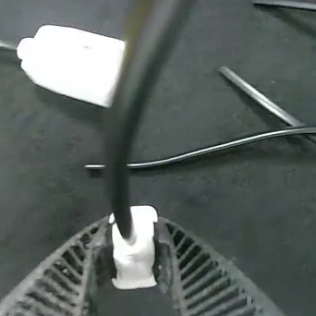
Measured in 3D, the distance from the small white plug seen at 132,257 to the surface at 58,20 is 6.7 inches.
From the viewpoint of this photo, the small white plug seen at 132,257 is 4.7 inches away.
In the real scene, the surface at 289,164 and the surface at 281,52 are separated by 2.5 inches, point to point.
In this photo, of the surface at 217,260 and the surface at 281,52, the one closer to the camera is the surface at 217,260.
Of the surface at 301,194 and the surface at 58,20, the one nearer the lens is the surface at 301,194.
